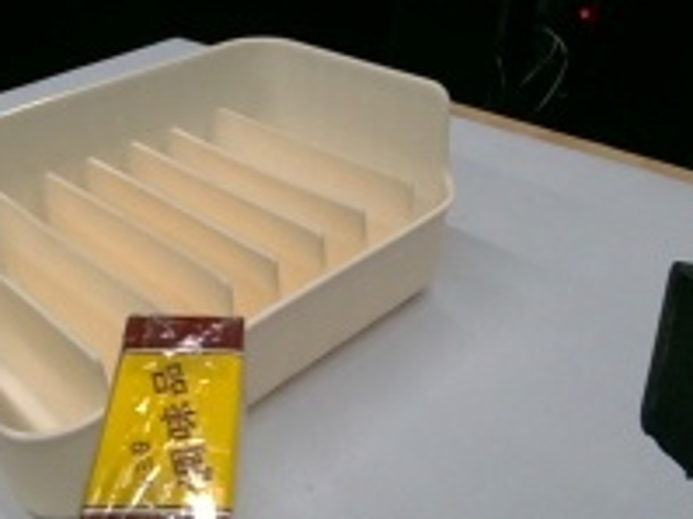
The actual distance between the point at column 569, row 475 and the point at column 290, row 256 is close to 128 millimetres.
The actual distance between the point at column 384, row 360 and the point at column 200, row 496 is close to 216 millimetres.
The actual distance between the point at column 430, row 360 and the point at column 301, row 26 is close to 1405 millimetres.
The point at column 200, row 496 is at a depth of 109 millimetres.
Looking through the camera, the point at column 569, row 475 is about 278 millimetres away.
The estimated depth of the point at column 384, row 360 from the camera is 322 millimetres.
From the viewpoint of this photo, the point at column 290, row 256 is 297 millimetres away.
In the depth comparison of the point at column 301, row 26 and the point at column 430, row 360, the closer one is the point at column 430, row 360.
